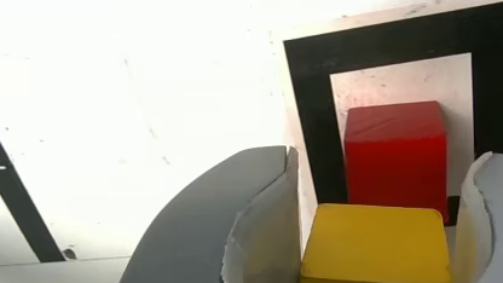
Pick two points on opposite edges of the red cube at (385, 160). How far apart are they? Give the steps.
Physical size ~ 3.9 cm
Edges: (345, 160), (446, 160)
Size in pixels = 446 - 345 = 101 px
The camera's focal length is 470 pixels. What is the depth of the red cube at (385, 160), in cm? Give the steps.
Depth = focal length * physical size / size in pixels = 470 * 3.9 / 101 = 18.1 cm
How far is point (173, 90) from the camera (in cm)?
23.0
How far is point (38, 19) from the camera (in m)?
0.223
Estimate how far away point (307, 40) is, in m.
0.208
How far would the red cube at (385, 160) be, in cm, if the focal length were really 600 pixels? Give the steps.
Depth = focal length * physical size / size in pixels = 600 * 3.9 / 101 = 23.2 cm
